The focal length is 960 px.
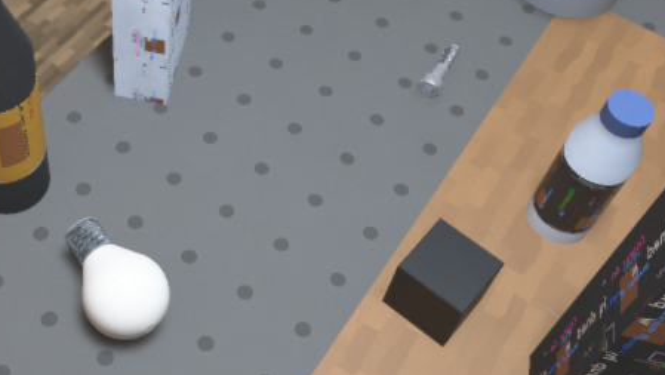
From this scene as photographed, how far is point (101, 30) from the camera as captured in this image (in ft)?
6.594

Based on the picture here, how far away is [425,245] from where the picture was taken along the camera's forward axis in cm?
64.9

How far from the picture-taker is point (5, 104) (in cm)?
57.0

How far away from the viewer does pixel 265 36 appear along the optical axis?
800mm

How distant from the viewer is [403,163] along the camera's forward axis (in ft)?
2.458

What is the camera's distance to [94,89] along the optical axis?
2.428 ft

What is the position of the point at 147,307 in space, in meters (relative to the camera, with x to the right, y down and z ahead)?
(-0.116, 0.075, 0.595)

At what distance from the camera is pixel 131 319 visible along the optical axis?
59.2cm

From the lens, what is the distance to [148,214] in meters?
0.686

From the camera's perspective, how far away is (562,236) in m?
0.722
